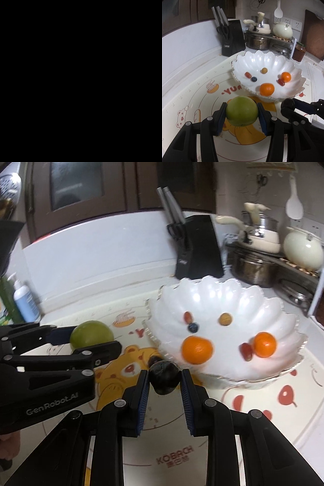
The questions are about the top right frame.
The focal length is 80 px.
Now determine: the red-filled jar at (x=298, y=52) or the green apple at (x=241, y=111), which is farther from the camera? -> The red-filled jar.
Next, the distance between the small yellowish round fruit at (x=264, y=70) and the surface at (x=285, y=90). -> Roughly 12.2cm.
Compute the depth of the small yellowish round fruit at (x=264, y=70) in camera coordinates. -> Roughly 31.2cm.
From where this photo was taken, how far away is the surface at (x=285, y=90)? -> Roughly 25.5cm.
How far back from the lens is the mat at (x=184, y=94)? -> Roughly 24.3cm.
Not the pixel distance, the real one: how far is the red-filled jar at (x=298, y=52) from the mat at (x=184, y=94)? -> Roughly 72.3cm.
